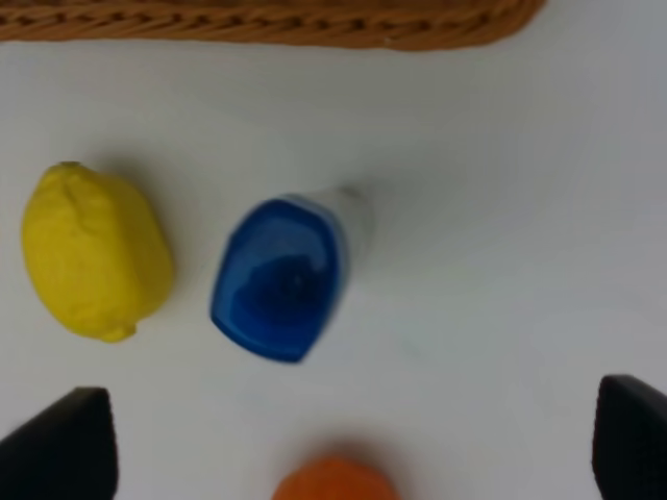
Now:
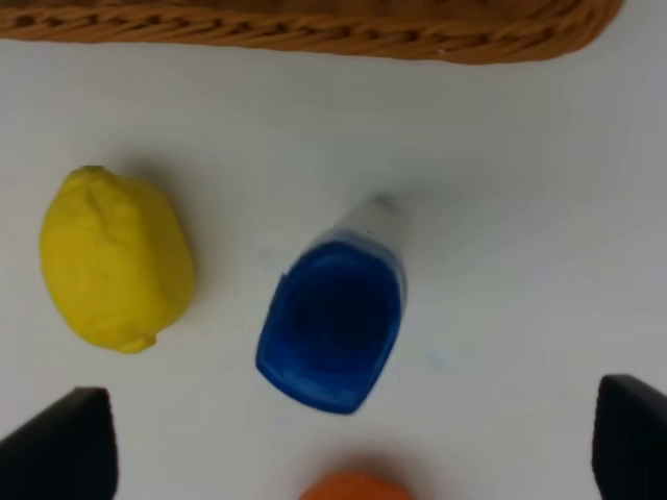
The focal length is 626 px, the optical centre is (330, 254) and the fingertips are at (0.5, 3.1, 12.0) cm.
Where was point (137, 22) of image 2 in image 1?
[101, 19]
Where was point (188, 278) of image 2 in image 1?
[165, 270]
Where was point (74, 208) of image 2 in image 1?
[52, 201]
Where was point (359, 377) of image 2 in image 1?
[304, 327]
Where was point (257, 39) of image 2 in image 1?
[215, 31]
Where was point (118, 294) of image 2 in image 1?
[96, 282]
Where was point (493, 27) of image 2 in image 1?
[433, 14]
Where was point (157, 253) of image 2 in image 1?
[133, 243]
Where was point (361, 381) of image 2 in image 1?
[306, 330]
